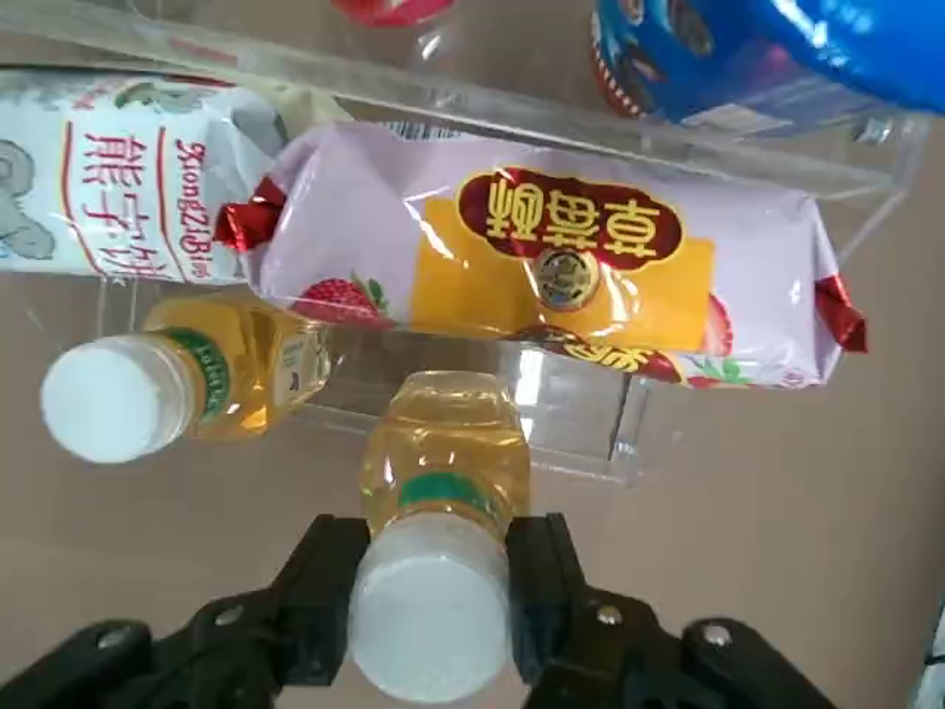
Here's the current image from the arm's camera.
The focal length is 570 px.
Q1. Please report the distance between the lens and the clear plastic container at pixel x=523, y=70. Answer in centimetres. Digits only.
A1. 30.7

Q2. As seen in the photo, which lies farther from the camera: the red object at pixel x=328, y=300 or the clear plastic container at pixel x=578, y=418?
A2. clear plastic container

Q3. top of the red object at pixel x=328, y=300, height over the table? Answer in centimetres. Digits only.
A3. 17.9

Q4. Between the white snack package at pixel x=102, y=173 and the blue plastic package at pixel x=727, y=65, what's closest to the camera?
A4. blue plastic package

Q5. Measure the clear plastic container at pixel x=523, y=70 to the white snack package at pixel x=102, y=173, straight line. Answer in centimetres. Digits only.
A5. 22.4

